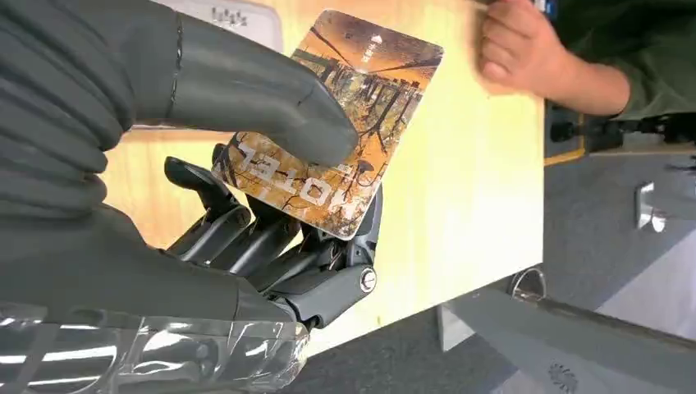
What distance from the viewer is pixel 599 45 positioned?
2.048 ft

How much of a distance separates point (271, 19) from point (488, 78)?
0.282m

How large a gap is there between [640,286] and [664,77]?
3537 mm

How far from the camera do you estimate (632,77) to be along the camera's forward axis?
0.528 metres

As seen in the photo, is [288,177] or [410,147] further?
[410,147]

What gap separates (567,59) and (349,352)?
111.5cm

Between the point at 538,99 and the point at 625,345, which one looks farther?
the point at 625,345

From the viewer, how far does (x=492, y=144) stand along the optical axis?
1.499 ft

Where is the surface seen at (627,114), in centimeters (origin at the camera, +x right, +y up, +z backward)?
(44.5, 13.7, -55.9)

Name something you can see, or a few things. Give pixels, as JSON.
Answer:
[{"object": "card", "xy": [360, 98]}]

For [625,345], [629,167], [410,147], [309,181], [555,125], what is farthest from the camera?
[629,167]

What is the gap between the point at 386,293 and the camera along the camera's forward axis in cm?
38.0

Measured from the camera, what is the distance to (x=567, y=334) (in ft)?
4.020

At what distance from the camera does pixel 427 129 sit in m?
0.389

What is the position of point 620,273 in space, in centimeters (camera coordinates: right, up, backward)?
(228.0, -61.9, -294.5)

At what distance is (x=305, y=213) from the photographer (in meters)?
0.121

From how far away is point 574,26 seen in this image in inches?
25.28

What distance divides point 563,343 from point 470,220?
1.048 meters
